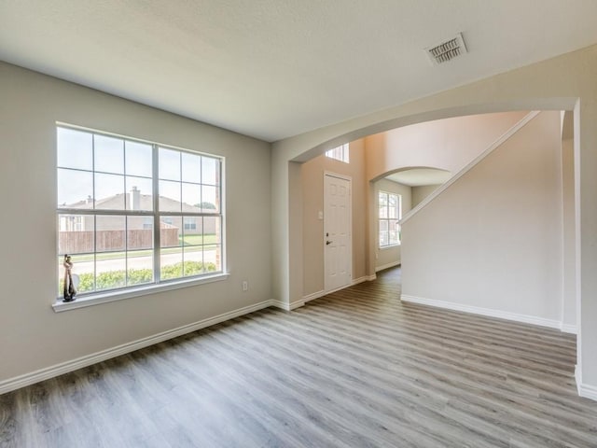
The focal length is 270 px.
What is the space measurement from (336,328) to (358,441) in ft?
5.68

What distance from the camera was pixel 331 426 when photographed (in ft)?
5.66

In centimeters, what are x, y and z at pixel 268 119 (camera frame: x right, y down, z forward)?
(-38, -130, 329)

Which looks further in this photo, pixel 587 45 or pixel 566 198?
pixel 566 198

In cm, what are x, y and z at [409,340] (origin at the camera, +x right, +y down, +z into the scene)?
(123, 129, 296)

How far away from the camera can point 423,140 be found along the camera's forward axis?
200 inches

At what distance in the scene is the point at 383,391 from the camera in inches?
81.2

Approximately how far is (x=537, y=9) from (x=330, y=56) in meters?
1.29

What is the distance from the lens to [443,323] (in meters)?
3.44

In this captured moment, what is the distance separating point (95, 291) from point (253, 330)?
1707 mm

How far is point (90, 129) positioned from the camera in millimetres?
2553

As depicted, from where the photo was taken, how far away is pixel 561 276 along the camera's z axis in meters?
3.24

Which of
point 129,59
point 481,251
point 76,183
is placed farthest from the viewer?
point 481,251

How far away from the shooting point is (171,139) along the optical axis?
3119 millimetres

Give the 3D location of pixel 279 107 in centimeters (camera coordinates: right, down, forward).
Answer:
(-21, -130, 297)

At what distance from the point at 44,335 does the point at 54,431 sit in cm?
93

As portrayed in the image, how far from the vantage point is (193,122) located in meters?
3.33

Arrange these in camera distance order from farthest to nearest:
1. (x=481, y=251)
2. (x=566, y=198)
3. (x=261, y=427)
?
(x=481, y=251) → (x=566, y=198) → (x=261, y=427)

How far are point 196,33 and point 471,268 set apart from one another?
14.0 ft

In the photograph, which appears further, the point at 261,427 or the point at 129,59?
the point at 129,59

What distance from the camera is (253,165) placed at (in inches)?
158

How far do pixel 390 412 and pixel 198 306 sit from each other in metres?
2.45
